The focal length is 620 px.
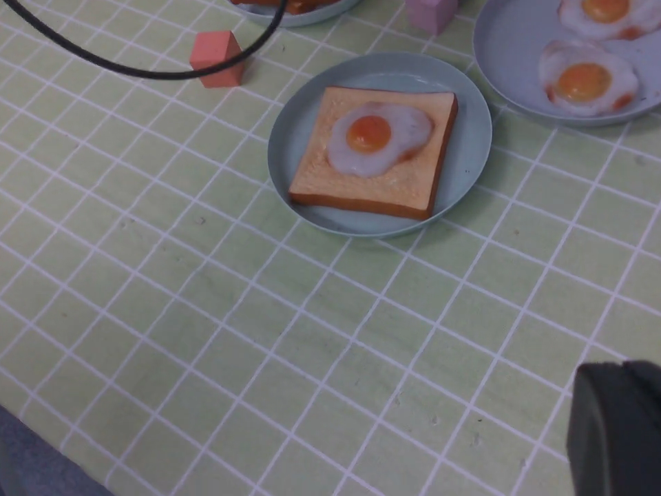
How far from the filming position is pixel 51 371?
0.497 m

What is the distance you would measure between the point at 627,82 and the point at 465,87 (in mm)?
127

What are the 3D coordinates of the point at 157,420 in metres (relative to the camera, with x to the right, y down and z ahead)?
(-0.124, 0.124, 0.457)

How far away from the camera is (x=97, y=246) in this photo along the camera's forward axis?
21.53 inches

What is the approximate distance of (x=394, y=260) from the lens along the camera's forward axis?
18.66 inches

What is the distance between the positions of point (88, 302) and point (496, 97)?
1.240 ft

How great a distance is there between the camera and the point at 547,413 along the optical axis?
0.394 m

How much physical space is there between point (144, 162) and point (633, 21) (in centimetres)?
44.4

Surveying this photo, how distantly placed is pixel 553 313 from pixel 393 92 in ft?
0.752

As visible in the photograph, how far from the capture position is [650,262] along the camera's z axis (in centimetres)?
42.6

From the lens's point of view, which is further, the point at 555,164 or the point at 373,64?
the point at 373,64

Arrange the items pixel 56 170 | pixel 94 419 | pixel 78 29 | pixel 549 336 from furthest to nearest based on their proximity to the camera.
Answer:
pixel 78 29 → pixel 56 170 → pixel 94 419 → pixel 549 336

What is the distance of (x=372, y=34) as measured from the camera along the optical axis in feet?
1.952

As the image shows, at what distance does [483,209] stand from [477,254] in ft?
0.129

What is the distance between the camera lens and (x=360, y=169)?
49.5 centimetres

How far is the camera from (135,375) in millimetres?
479

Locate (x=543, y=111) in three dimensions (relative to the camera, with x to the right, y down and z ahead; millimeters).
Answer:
(173, -111, 501)

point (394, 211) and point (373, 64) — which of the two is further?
point (373, 64)

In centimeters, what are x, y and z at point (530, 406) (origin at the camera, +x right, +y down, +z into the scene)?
(13.0, 10.3, 39.9)

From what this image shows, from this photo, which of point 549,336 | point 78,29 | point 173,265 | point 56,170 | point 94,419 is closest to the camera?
point 549,336

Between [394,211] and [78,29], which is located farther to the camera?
[78,29]

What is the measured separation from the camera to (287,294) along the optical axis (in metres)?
0.481

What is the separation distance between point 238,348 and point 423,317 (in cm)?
14.0
